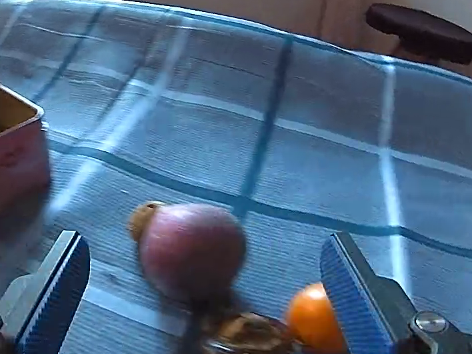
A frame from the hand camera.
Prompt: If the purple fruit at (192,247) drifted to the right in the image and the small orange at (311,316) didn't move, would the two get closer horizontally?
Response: Yes.

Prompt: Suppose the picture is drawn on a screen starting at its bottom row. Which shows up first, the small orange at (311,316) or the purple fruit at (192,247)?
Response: The small orange.

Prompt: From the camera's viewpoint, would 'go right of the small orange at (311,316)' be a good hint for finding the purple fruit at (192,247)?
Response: No.

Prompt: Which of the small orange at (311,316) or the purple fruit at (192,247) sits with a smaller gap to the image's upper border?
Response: The purple fruit.

